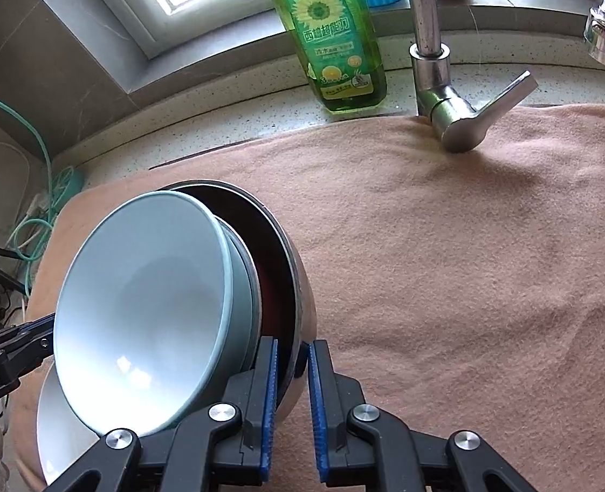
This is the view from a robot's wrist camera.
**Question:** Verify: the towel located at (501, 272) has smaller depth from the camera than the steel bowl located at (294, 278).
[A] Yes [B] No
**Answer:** [B]

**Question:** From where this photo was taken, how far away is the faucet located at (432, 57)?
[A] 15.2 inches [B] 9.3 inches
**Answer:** [B]

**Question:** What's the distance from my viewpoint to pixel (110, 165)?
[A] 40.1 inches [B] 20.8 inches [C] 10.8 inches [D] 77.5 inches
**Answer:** [B]

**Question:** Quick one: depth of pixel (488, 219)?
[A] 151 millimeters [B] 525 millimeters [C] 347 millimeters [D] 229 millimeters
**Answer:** [D]

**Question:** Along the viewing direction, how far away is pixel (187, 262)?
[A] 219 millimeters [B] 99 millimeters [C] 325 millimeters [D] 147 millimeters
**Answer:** [D]

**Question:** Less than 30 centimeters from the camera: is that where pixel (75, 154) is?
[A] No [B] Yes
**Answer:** [A]

